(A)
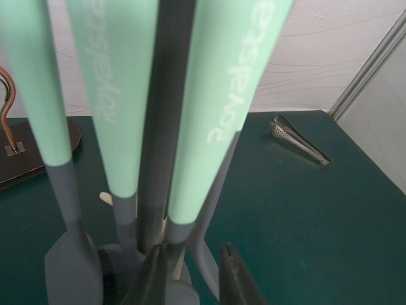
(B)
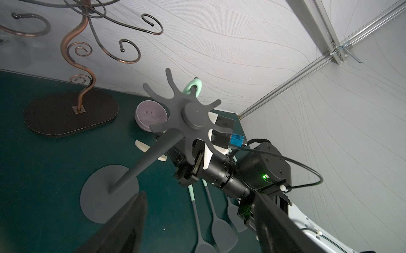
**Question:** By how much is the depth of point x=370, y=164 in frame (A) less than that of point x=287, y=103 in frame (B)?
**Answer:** 18.2 centimetres.

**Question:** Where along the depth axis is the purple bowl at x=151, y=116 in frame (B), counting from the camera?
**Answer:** Approximately 55.1 centimetres.

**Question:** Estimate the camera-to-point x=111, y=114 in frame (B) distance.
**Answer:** Approximately 47.3 centimetres.

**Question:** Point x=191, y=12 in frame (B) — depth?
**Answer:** Approximately 38.7 centimetres.

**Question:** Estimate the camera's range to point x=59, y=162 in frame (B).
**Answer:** Approximately 36.1 centimetres.

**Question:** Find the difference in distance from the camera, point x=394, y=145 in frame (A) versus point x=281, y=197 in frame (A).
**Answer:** Approximately 15.0 centimetres.

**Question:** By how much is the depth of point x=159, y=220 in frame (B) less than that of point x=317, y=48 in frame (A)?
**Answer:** 13.1 centimetres.

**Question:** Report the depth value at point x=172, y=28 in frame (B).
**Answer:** Approximately 40.7 centimetres.

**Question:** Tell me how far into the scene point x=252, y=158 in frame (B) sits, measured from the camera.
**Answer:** Approximately 21.4 centimetres.

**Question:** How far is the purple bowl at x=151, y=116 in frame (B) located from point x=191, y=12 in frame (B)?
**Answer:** Approximately 34.9 centimetres.

